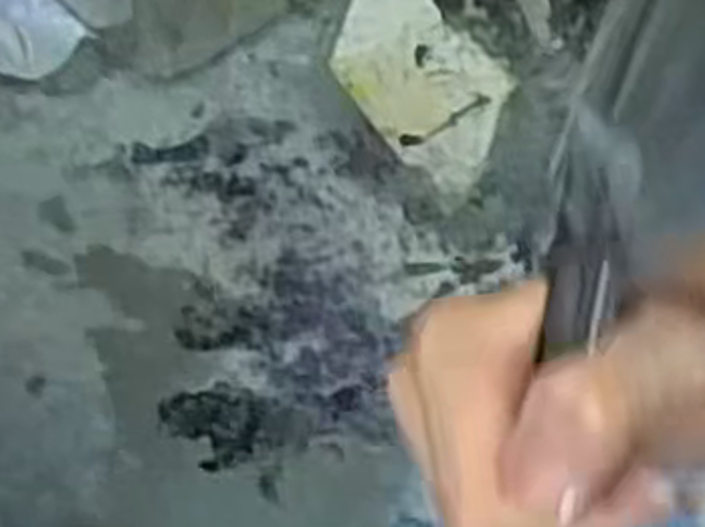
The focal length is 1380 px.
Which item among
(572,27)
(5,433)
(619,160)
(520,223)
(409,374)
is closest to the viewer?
(619,160)

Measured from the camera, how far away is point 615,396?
28.1 cm

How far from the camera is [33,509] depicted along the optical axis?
25.65 inches

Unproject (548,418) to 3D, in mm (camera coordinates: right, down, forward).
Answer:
(39, 31, 283)

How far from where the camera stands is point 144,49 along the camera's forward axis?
2.645 feet

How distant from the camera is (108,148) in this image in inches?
30.63

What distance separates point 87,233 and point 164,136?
8.2 centimetres

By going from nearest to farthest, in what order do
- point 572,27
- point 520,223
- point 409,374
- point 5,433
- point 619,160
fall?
point 619,160, point 409,374, point 5,433, point 520,223, point 572,27

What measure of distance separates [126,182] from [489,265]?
0.206 metres

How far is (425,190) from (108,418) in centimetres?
22.6

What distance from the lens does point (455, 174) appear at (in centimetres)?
79.0

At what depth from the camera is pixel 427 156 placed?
79.7cm

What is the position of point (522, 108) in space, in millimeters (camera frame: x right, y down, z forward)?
(100, -92, 825)

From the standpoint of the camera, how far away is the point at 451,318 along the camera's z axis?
0.319m

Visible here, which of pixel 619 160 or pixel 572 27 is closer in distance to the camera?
pixel 619 160

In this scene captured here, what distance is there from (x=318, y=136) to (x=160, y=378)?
18.6cm

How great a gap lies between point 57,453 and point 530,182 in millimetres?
304

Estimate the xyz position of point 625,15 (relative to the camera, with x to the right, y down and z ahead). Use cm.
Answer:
(12.1, -11.1, 62.9)

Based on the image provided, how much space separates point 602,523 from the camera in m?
0.297

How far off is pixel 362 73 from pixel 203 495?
0.287 meters

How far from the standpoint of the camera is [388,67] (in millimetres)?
831

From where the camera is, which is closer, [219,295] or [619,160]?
[619,160]
